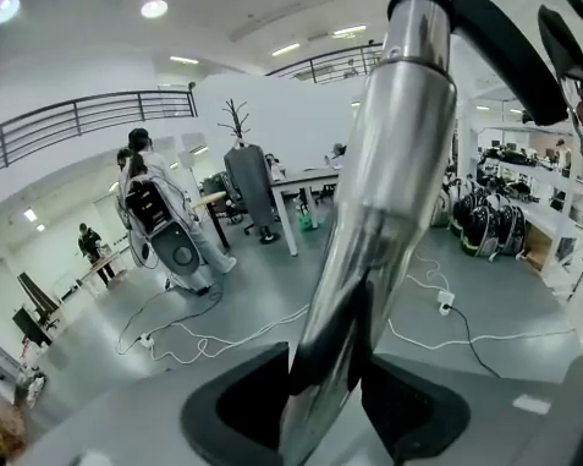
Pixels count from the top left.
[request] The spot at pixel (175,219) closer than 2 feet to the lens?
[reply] no
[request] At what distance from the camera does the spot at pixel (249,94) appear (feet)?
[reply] The depth of the spot at pixel (249,94) is 12.8 feet.
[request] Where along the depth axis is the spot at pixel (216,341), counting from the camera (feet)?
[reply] The spot at pixel (216,341) sits 3.7 feet from the camera.
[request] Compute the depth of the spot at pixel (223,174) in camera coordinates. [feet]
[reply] The estimated depth of the spot at pixel (223,174) from the camera is 15.4 feet.
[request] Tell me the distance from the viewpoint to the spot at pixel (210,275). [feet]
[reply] The spot at pixel (210,275) sits 6.8 feet from the camera.
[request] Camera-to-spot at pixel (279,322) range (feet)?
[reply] From the lens, the spot at pixel (279,322) is about 3.8 feet away.
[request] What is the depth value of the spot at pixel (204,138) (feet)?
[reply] The spot at pixel (204,138) sits 16.1 feet from the camera.
